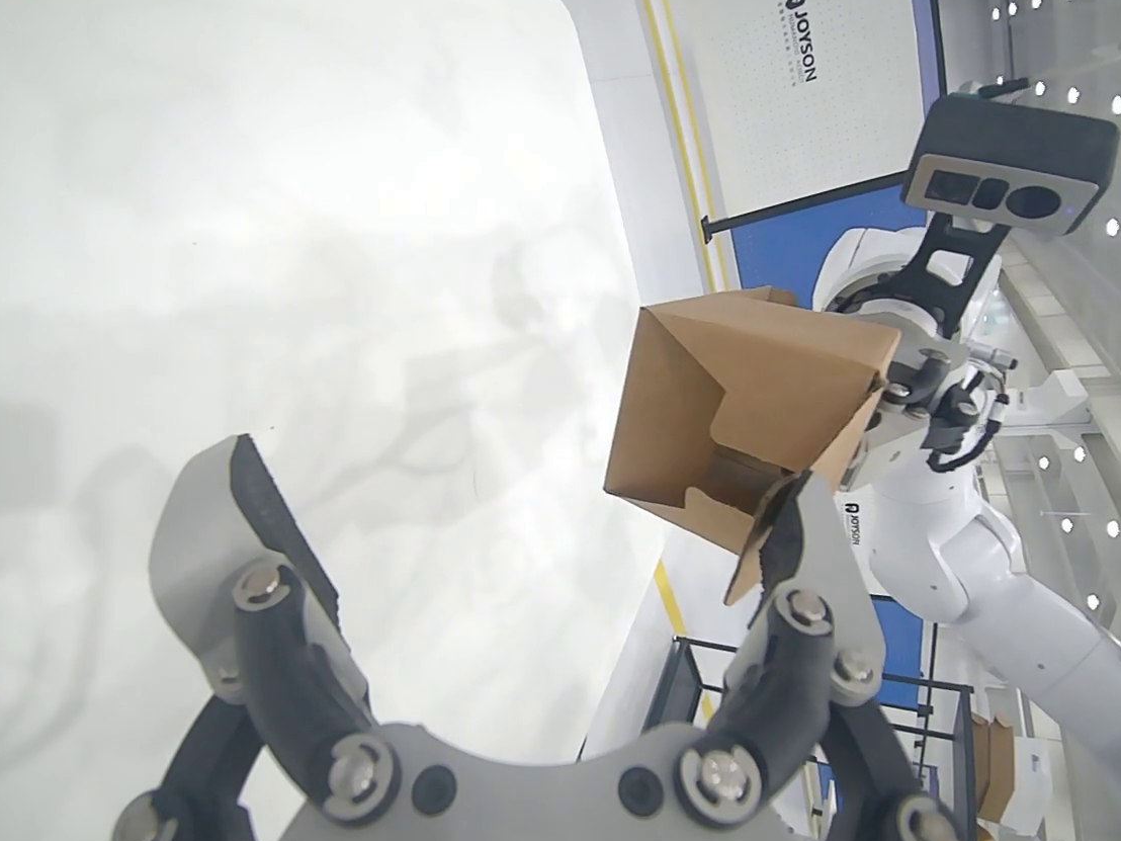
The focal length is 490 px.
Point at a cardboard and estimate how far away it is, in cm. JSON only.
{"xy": [746, 387], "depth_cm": 15.7}
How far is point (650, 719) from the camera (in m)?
2.050
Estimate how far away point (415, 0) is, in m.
0.282
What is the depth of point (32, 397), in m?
0.147
